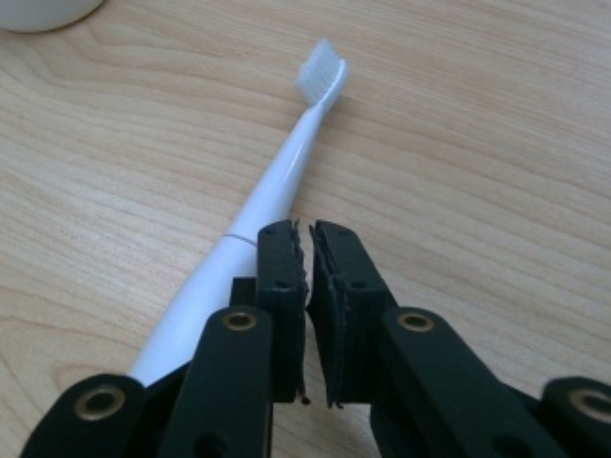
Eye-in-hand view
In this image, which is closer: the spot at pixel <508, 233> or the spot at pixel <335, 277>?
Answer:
The closer one is the spot at pixel <335, 277>.
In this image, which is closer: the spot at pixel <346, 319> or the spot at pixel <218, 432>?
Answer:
The closer one is the spot at pixel <218, 432>.
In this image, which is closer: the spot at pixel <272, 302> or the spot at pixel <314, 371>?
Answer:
The closer one is the spot at pixel <272, 302>.
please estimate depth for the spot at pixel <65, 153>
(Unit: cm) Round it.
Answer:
Close to 15 centimeters.
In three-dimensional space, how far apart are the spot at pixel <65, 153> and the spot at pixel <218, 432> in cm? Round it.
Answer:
14 centimeters
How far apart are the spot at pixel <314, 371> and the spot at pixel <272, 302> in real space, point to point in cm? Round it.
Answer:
About 3 centimeters.
